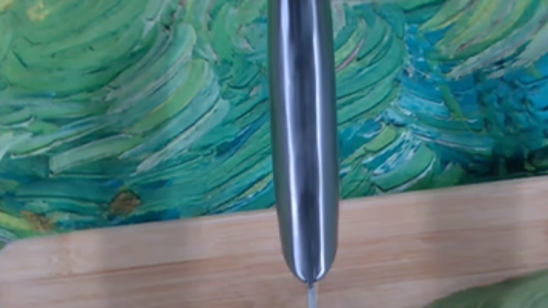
Camera distance of the spot at (x=92, y=239)? (Unit: millimeters) Answer: Looks like 290 mm.
Please determine how far apart the spot at (x=92, y=239) and the spot at (x=502, y=206) are. (Unit: millimeters) Answer: Close to 170 mm.
100 mm: is the spot at (x=502, y=206) farther than that from the camera? (Y/N) Answer: Y
Determine whether the spot at (x=436, y=25) is located at a distance greater than 140 mm from the camera. (Y/N) Answer: Y
Range to the spot at (x=479, y=293)? (Unit: millimeters) Answer: It's 270 mm away.
depth from camera for the spot at (x=22, y=298)
(Unit: millimeters) Answer: 288 mm from the camera.
distance from camera to the spot at (x=17, y=25)? (Unit: millimeters) Answer: Estimated at 326 mm.
